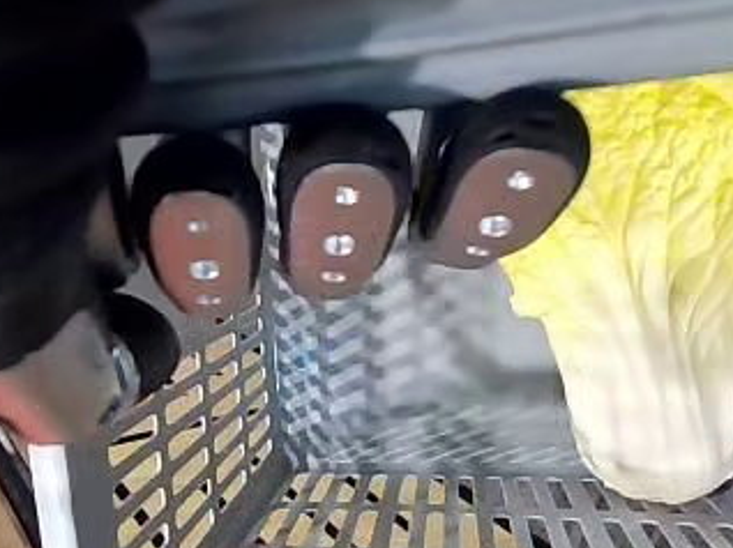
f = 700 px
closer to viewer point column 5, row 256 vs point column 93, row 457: point column 5, row 256
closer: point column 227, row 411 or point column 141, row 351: point column 141, row 351
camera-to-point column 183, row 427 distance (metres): 0.265
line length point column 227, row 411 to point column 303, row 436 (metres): 0.059
